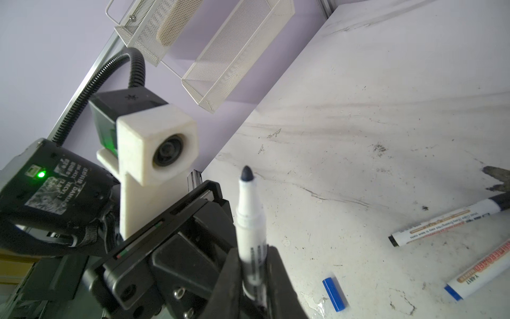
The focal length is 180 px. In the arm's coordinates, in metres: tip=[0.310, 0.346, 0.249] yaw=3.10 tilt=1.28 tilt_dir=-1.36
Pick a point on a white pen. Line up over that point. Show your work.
White pen: at (250, 216)
Going straight down, the gripper lands at: (364, 293)
Gap right in the image ≈ 0.024 m, ignoring height (the point only appears left of the landing spot because of the viewpoint)
Gap up in the image ≈ 0.005 m
Image right, in the arm's axes = (cos(yaw), sin(yaw)) = (cos(3.10), sin(3.10)) = (-0.999, 0.042)
Image up, in the arm's axes = (-sin(yaw), cos(yaw)) = (-0.042, -0.999)
Move = gap right × image right + gap up × image up = 0.024 × (-0.999, 0.042) + 0.005 × (-0.042, -0.999) = (-0.024, -0.004) m
New position = tip + move = (0.310, 0.346) + (-0.024, -0.004) = (0.286, 0.342) m
Length of the move = √((-0.024)² + (-0.004)²) = 0.024 m
Already lined up (within 0.02 m)? 0.024 ≥ 0.02, so no
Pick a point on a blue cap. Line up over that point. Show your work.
Blue cap: at (328, 282)
Going straight down, the gripper lands at: (364, 293)
Gap right in the image ≈ -0.041 m
Gap up in the image ≈ 0.013 m
Image right, in the arm's axes = (cos(yaw), sin(yaw)) = (cos(3.10), sin(3.10)) = (-0.999, 0.042)
Image up, in the arm's axes = (-sin(yaw), cos(yaw)) = (-0.042, -0.999)
Move = gap right × image right + gap up × image up = -0.041 × (-0.999, 0.042) + 0.013 × (-0.042, -0.999) = (0.040, -0.015) m
New position = tip + move = (0.310, 0.346) + (0.040, -0.015) = (0.350, 0.331) m
Length of the move = √(0.040² + (-0.015)²) = 0.043 m
Already lined up (within 0.02 m)? 0.043 ≥ 0.02, so no
